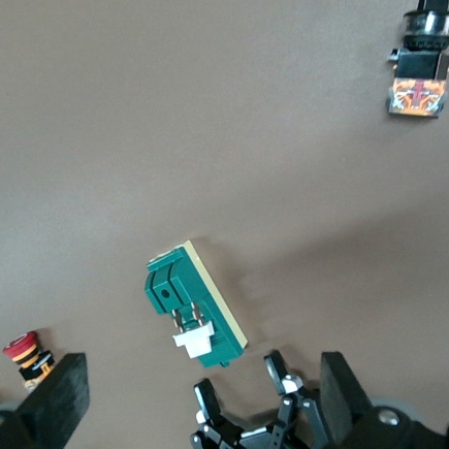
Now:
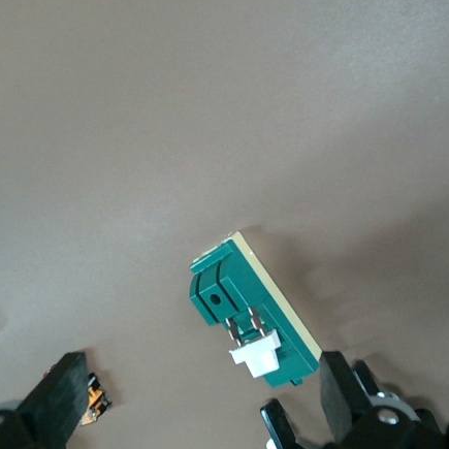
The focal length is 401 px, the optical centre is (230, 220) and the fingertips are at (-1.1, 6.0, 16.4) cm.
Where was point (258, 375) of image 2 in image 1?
[194, 356]
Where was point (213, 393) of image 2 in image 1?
[155, 371]
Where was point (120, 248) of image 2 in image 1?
[86, 243]
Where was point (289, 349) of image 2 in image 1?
[221, 337]
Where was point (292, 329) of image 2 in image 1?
[225, 322]
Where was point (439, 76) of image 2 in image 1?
[346, 143]
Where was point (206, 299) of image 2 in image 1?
[158, 293]
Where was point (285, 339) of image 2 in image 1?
[218, 329]
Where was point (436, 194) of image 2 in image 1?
[341, 225]
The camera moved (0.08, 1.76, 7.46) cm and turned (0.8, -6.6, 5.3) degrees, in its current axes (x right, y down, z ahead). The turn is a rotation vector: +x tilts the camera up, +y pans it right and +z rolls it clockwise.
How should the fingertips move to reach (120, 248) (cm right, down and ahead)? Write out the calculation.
In image 1: (86, 243)
Lens distortion: small
Without the rotation = (86, 243) rotated by (-0.8, 6.6, -5.3) degrees = (139, 258)
Disparity in x = 139 − 120 = 19 px
Pixels from centre = 139 − 230 = -91 px
Depth = (focal length × move right − pixels from centre × move ahead) / disparity = (401 × 0.08 − (-91) × 7.46) / 19 = (32.08 − (-678.86)) / 19 = 710.94 / 19 = 37.4 cm
Right of the camera = (x − centre x) × depth / focal length = (120 − 230) × 37.4 / 401 = -10.3 cm
Down from the camera = (y − centre y) × depth / focal length = (248 − 220) × 37.4 / 401 = 2.6 cm
Offset = (right, down, depth) − fingertips = (-10.3, 2.6, 37.4) − (-1.1, 6.0, 16.4) = (-9.2, -3.4, 21.0) cm
Between the fingers? no
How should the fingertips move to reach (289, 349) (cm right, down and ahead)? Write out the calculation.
In image 1: (221, 337)
Lens distortion: small, but there's too little parallax to triangulate reliably
Depth ≈ 29.5 cm
Right of the camera = (x − centre x) × depth / focal length = (289 − 230) × 29.5 / 401 = 4.3 cm
Down from the camera = (y − centre y) × depth / focal length = (349 − 220) × 29.5 / 401 = 9.5 cm
Offset = (right, down, depth) − fingertips = (4.3, 9.5, 29.5) − (-1.1, 6.0, 16.4) = (5.4, 3.5, 13.1) cm
Between the fingers? no
